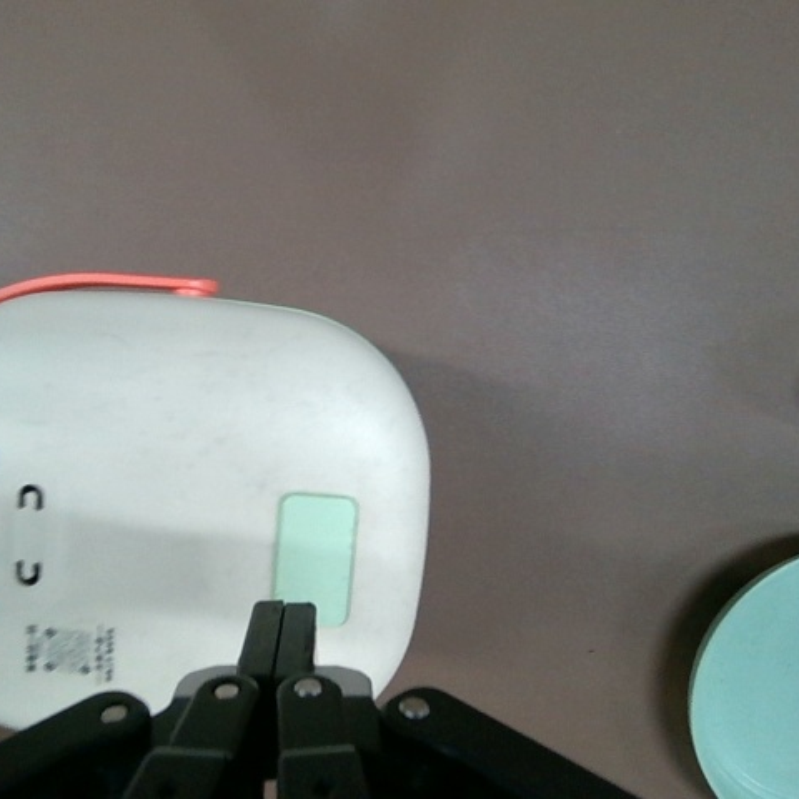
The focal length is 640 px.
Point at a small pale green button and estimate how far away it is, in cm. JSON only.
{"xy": [317, 523], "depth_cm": 21.1}
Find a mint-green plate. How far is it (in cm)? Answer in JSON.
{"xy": [773, 698], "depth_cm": 39.2}
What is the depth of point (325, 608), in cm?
21.3
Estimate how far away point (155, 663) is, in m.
0.215
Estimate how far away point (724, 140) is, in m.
0.376
